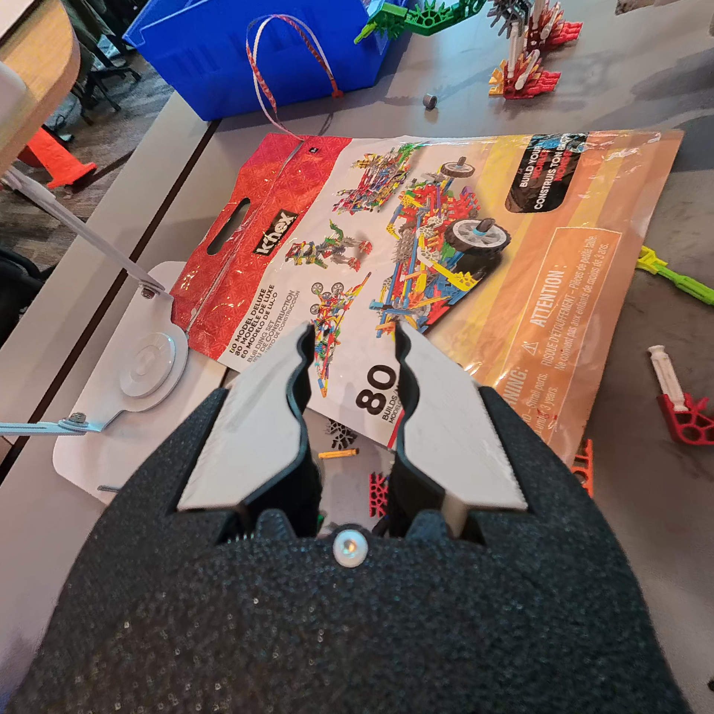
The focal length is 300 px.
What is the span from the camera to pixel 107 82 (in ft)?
10.240

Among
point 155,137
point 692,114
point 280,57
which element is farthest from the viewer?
point 155,137

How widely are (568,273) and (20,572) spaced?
463 millimetres

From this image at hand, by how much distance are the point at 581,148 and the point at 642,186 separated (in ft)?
0.154

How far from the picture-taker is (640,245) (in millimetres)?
163

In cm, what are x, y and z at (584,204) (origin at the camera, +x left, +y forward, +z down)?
(-13.4, 17.7, -9.0)

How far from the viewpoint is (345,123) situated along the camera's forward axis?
0.314 m

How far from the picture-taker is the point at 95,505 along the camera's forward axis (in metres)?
0.247

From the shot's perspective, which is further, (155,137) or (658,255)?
(155,137)

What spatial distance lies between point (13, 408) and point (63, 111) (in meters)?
4.877

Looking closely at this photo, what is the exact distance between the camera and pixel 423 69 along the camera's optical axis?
29.9 centimetres

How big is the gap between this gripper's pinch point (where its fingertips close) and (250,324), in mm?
134

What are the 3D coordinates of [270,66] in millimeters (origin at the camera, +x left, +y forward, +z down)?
(93, 323, -313)

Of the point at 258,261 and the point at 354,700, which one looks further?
the point at 258,261

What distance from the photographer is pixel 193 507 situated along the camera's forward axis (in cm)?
6.2

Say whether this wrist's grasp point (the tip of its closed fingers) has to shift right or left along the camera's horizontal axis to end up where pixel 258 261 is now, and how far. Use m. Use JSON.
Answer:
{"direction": "left", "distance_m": 0.088}

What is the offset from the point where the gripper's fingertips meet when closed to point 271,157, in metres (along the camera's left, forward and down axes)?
(0.091, 0.165, -0.196)

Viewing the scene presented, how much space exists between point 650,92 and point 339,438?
0.316 metres

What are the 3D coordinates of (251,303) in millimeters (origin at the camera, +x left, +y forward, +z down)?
(91, 258, -46)

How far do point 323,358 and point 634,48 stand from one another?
0.324m

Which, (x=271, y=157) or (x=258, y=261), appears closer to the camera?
(x=258, y=261)

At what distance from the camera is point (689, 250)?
0.165m

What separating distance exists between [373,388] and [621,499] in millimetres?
131

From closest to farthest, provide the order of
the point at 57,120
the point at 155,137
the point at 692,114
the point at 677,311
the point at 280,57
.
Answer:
the point at 677,311
the point at 692,114
the point at 280,57
the point at 155,137
the point at 57,120

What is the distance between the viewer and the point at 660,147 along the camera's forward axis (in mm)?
173

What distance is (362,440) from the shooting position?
19.1 centimetres

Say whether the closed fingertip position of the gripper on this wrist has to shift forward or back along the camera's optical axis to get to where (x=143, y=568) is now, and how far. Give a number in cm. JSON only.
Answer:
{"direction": "back", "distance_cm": 10.0}
